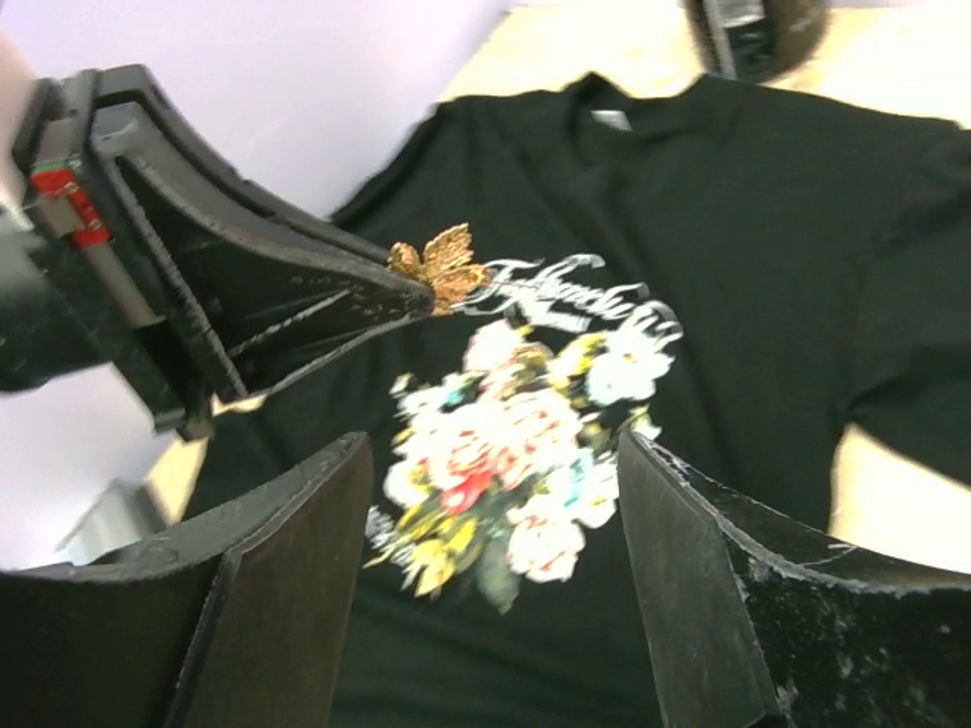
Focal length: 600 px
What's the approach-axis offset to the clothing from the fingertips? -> To be level with the clothing, the gripper must still advance 23.8cm.
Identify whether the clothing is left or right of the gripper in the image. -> From the hand's current position, the clothing is to the right.
